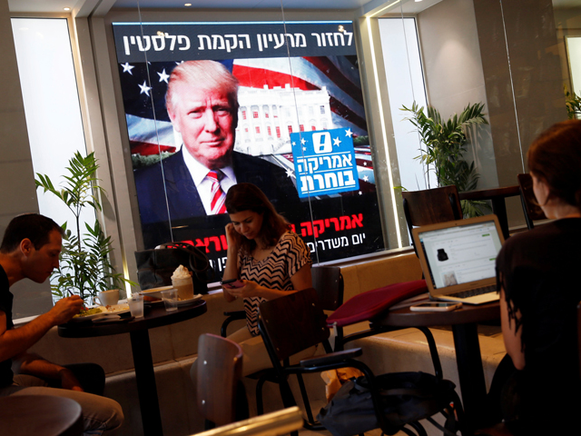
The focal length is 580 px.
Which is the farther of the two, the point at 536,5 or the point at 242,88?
the point at 536,5

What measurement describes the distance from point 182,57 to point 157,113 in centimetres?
57

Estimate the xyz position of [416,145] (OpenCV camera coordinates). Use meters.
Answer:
(1.30, -0.75, 5.97)

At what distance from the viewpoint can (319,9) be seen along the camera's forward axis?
18.6ft

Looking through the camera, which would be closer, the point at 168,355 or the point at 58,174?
the point at 168,355

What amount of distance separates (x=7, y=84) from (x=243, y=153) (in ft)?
6.98

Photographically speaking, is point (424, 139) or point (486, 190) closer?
point (486, 190)

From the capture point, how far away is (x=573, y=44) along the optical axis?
6.62 meters

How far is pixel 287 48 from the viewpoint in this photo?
18.2ft

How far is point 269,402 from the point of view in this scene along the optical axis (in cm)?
375

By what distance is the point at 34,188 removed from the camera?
4.09 metres

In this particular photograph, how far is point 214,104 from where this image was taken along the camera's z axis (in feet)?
17.8

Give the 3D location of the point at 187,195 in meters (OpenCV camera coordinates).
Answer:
(-0.93, -0.20, 5.26)

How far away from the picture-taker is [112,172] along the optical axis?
5080 millimetres

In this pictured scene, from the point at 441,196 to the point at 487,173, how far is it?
2.50 metres

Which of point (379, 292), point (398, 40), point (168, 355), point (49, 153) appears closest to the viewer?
point (379, 292)

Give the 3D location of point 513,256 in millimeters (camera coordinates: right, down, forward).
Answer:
(555, 96, 1435)

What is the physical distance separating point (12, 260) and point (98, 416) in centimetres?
71

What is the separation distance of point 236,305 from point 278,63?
2641 mm

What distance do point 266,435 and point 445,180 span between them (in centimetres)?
584

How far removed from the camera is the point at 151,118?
5147 mm

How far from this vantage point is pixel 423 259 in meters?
2.02

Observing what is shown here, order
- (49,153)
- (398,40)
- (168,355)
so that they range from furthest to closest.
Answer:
(398,40) → (49,153) → (168,355)
